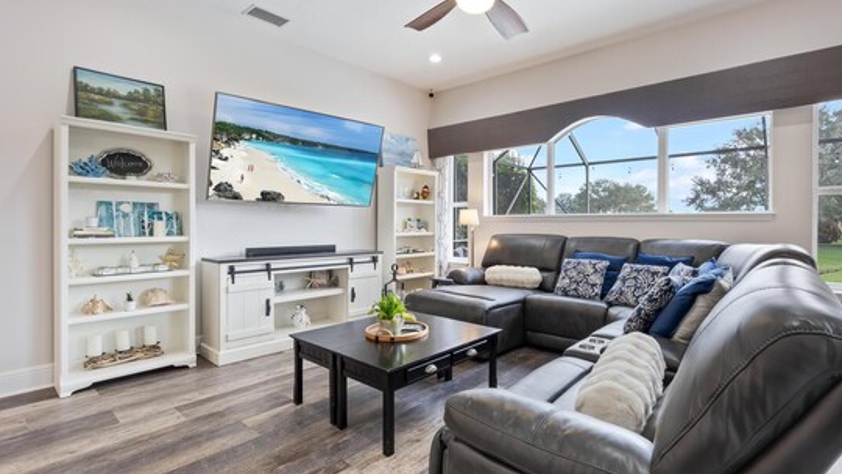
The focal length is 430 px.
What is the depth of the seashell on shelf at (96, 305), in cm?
311.7
